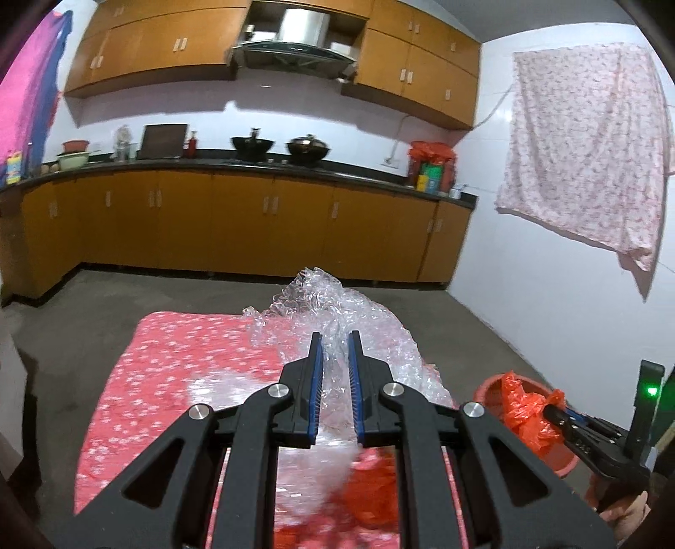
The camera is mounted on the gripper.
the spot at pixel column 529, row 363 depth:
124.7 cm
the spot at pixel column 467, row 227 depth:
192.3 cm
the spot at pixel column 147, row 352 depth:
33.4 cm
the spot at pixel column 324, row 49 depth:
123.6 cm
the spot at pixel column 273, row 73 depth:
157.9 cm
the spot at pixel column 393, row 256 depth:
187.9 cm
